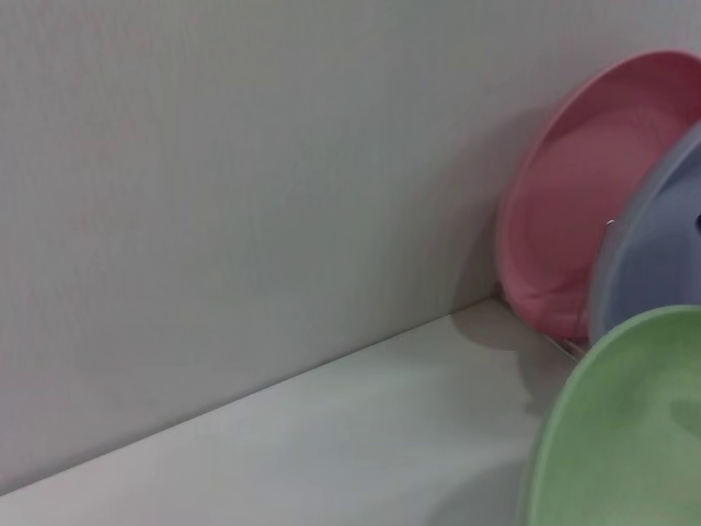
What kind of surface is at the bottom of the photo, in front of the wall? A plain, pale flat surface
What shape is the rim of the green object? Its rim is curved and rounded.
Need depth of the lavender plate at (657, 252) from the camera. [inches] About 15.5 inches.
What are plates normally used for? Serving or holding food
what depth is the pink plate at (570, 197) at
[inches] About 18.0 inches.
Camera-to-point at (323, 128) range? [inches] About 14.7 inches.
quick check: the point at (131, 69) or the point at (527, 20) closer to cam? The point at (131, 69).
